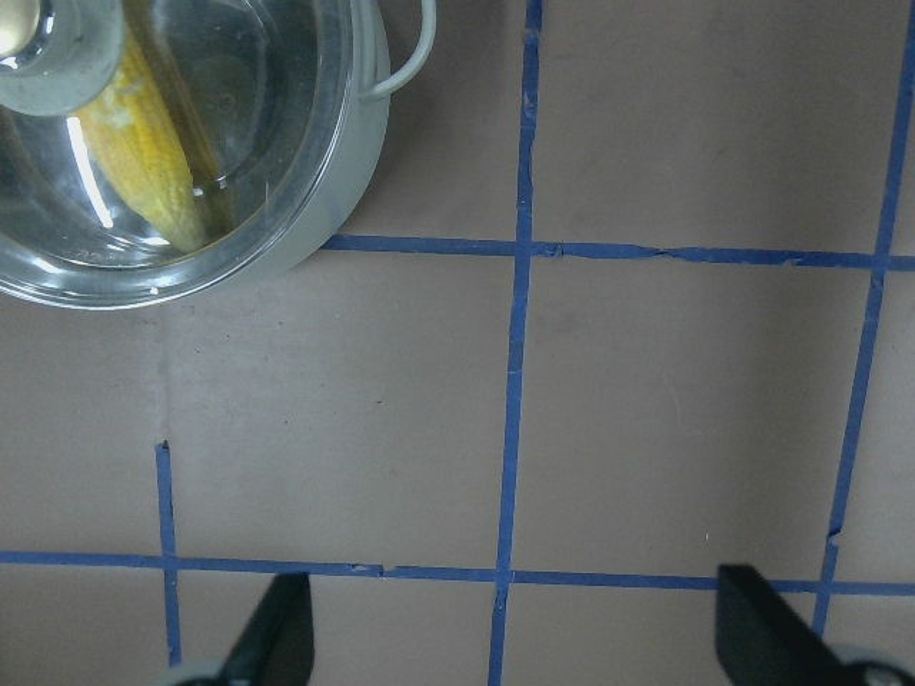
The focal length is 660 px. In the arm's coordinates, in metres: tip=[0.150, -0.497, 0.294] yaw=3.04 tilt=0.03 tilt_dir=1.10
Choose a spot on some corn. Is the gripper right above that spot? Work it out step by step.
Corn: pixel (129, 127)
Spot straight below the gripper: (483, 367)
Offset right in the picture ≈ -0.175 m
Offset up in the picture ≈ 0.143 m
Picture right, in the arm's axes = (cos(yaw), sin(yaw)) = (cos(3.04), sin(3.04)) = (-0.995, 0.101)
Picture up, in the arm's axes = (-sin(yaw), cos(yaw)) = (-0.101, -0.995)
Move = offset right × picture right + offset up × picture up = -0.175 × (-0.995, 0.101) + 0.143 × (-0.101, -0.995) = (0.160, -0.160) m
New position = tip + move = (0.150, -0.497) + (0.160, -0.160) = (0.310, -0.657) m
Length of the move = √(0.160² + (-0.160)²) = 0.226 m
Lined up (within 0.02 m)? 0.226 ≥ 0.02, so no
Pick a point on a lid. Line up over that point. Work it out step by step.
Lid: pixel (169, 125)
Spot straight below the gripper: (483, 367)
Offset right in the picture ≈ -0.162 m
Offset up in the picture ≈ 0.146 m
Picture right, in the arm's axes = (cos(yaw), sin(yaw)) = (cos(3.04), sin(3.04)) = (-0.995, 0.101)
Picture up, in the arm's axes = (-sin(yaw), cos(yaw)) = (-0.101, -0.995)
Move = offset right × picture right + offset up × picture up = -0.162 × (-0.995, 0.101) + 0.146 × (-0.101, -0.995) = (0.146, -0.162) m
New position = tip + move = (0.150, -0.497) + (0.146, -0.162) = (0.296, -0.659) m
Length of the move = √(0.146² + (-0.162)²) = 0.218 m
Lined up already (within 0.02 m)? 0.218 ≥ 0.02, so no
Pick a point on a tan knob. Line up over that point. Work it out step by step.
Tan knob: pixel (23, 22)
Spot straight below the gripper: (483, 367)
Offset right in the picture ≈ -0.163 m
Offset up in the picture ≈ 0.162 m
Picture right, in the arm's axes = (cos(yaw), sin(yaw)) = (cos(3.04), sin(3.04)) = (-0.995, 0.101)
Picture up, in the arm's axes = (-sin(yaw), cos(yaw)) = (-0.101, -0.995)
Move = offset right × picture right + offset up × picture up = -0.163 × (-0.995, 0.101) + 0.162 × (-0.101, -0.995) = (0.146, -0.178) m
New position = tip + move = (0.150, -0.497) + (0.146, -0.178) = (0.296, -0.675) m
Length of the move = √(0.146² + (-0.178)²) = 0.230 m
Lined up already (within 0.02 m)? 0.230 ≥ 0.02, so no
